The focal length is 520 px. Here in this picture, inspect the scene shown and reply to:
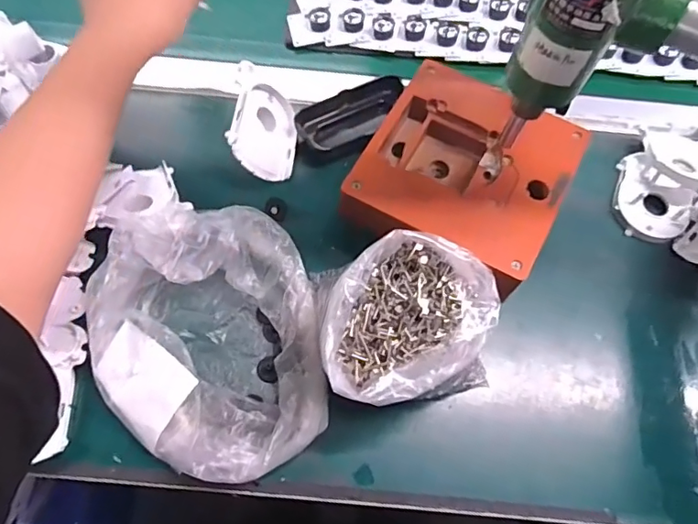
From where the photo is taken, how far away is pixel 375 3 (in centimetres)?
55.1

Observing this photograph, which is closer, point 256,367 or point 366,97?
point 256,367

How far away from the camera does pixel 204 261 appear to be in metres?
0.393

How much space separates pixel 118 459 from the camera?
376 mm

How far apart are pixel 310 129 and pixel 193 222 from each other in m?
0.158

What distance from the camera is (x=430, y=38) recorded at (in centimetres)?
54.0

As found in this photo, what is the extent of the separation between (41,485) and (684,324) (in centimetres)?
60.5

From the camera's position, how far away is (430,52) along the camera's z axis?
20.97 inches

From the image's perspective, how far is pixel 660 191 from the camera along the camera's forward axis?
1.547 feet

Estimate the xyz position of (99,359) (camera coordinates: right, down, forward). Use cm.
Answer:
(-18.4, 7.2, 38.3)

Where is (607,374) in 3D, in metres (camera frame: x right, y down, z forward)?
(0.205, 0.089, 0.412)

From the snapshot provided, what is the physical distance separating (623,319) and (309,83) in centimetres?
35.3

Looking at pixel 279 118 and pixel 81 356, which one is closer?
pixel 81 356

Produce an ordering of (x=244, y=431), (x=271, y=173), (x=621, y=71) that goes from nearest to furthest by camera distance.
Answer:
(x=244, y=431) → (x=271, y=173) → (x=621, y=71)

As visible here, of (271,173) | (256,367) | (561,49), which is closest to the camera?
(561,49)

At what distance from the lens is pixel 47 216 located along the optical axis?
11.24 inches

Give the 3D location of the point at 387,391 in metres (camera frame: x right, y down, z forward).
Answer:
(0.023, 0.078, 0.314)

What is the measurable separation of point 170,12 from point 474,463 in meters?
0.391

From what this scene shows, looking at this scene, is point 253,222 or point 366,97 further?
point 366,97

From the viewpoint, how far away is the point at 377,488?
377mm

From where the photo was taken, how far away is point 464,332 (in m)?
0.333

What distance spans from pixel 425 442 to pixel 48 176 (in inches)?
12.12

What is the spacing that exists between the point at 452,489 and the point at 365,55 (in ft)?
1.353
